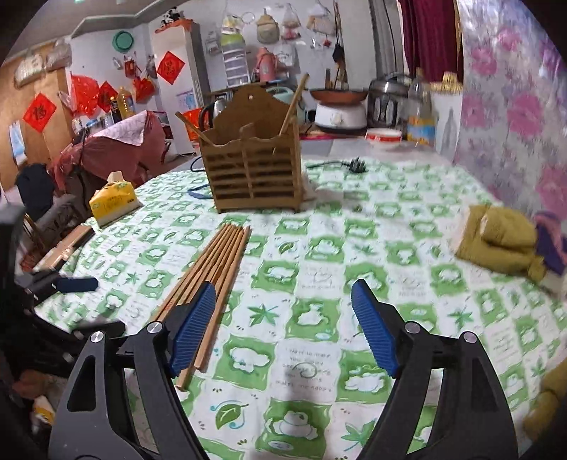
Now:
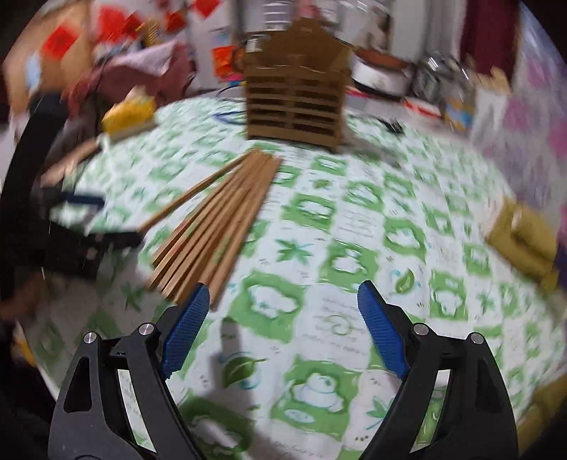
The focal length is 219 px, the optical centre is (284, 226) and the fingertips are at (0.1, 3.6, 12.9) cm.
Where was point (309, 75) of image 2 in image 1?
[259, 146]
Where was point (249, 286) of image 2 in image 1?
[229, 349]
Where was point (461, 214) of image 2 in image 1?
[427, 237]
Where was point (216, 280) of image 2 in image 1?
[202, 347]
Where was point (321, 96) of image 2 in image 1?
[275, 162]
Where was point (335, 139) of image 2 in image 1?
[296, 199]
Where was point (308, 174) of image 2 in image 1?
[274, 239]
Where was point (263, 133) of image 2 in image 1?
[231, 206]
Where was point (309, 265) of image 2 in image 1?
[277, 325]
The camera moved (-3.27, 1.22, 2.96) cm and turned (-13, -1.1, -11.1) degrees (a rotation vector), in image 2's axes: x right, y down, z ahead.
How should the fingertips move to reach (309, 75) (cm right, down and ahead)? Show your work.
In image 1: (259, 146)
Lens distortion: too large to triangulate
Depth ≈ 22.5 cm
Right of the camera ≈ 3.1 cm
Down from the camera ≈ -18.9 cm
Offset = (right, down, depth) − fingertips = (3.1, -18.9, 22.5) − (0.1, 3.6, 12.9) = (3.0, -22.5, 9.6) cm
Would the fingertips close on that exact spot? no
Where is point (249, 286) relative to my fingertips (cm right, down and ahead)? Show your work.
In image 1: (229, 349)
Lens distortion: too large to triangulate
Depth ≈ 14.3 cm
Right of the camera ≈ -2.4 cm
Down from the camera ≈ 4.1 cm
Offset = (right, down, depth) − fingertips = (-2.4, 4.1, 14.3) − (0.1, 3.6, 12.9) = (-2.5, 0.5, 1.4) cm
Would the fingertips close on that exact spot? maybe
